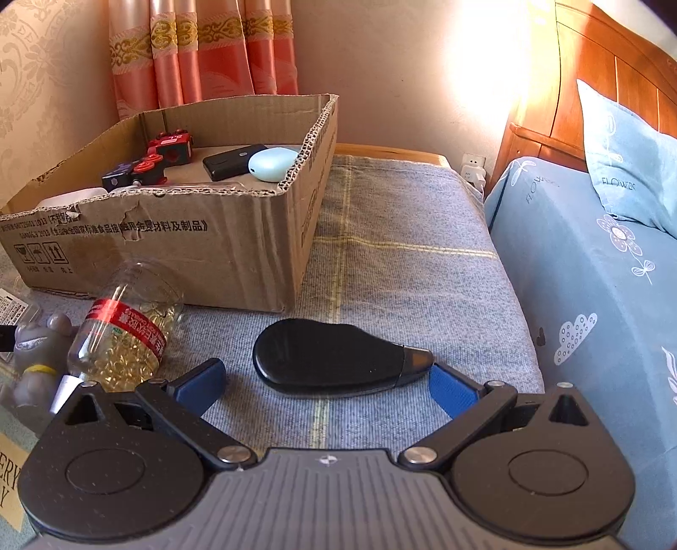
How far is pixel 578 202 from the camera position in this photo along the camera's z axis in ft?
1.820

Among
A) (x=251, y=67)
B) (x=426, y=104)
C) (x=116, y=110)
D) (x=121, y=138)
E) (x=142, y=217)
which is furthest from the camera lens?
(x=426, y=104)

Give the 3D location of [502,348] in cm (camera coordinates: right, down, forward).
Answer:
(10.1, 3.4, 16.1)

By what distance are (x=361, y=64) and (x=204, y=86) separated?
505mm

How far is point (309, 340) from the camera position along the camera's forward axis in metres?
0.141

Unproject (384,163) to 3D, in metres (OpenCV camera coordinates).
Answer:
(0.063, -0.141, 0.327)

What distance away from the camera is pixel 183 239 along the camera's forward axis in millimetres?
135

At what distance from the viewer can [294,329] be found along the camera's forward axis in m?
0.148

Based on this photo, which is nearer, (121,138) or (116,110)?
(121,138)

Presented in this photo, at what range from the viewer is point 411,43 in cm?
70.9

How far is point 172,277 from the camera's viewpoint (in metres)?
0.154

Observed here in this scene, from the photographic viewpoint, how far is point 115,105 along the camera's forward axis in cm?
41.4

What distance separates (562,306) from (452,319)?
19.53 inches

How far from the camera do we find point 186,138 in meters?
0.285

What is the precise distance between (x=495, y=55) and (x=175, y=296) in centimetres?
109.1

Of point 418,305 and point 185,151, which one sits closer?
point 418,305

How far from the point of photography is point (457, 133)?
901 millimetres

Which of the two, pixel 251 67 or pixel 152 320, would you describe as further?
pixel 251 67

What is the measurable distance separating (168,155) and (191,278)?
0.215 meters

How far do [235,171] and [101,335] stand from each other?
20.1cm

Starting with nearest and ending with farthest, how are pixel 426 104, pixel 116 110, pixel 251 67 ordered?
pixel 116 110 → pixel 251 67 → pixel 426 104

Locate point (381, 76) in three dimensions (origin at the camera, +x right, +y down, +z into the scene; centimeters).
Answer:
(16.3, -66.0, 80.0)

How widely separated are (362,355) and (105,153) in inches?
13.36
